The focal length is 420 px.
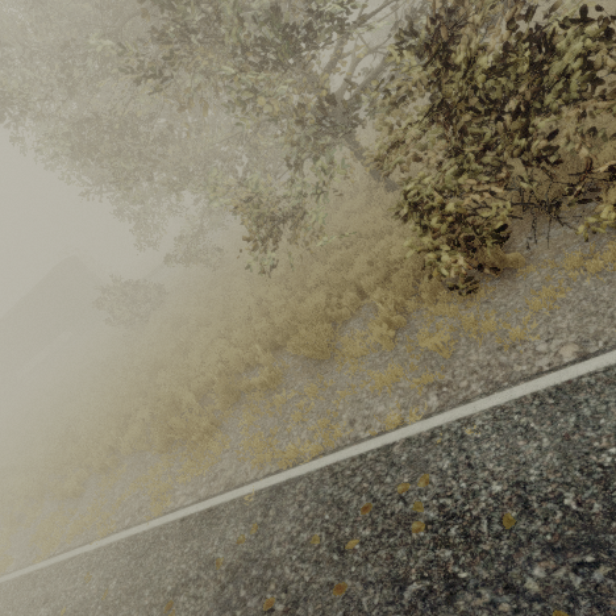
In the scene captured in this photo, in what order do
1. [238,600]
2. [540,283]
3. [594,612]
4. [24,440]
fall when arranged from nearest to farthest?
[594,612]
[238,600]
[540,283]
[24,440]

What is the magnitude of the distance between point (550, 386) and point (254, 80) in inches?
244

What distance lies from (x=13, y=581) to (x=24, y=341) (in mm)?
29578

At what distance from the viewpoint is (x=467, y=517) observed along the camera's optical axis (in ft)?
12.1

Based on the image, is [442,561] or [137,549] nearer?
[442,561]

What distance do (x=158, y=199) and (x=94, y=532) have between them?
12.8m

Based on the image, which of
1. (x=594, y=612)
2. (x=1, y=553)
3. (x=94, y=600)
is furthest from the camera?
(x=1, y=553)

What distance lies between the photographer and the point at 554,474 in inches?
140

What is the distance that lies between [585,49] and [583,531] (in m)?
4.37

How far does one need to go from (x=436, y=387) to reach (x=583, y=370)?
1.58 m

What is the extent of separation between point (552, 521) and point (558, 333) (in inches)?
89.4

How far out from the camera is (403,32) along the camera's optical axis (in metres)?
5.60

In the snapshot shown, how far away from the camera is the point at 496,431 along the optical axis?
4210mm

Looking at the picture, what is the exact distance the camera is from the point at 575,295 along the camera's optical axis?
5160 mm

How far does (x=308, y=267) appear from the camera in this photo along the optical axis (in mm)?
10734

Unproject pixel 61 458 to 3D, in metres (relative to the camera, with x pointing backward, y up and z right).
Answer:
(-11.91, -4.49, -7.38)

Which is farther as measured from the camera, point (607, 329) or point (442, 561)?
point (607, 329)

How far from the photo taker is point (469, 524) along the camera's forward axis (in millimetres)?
3639

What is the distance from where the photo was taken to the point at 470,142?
521 centimetres

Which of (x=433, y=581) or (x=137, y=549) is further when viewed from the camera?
(x=137, y=549)

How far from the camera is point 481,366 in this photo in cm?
521

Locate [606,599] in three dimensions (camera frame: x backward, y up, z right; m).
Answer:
(-2.76, -1.85, 1.87)
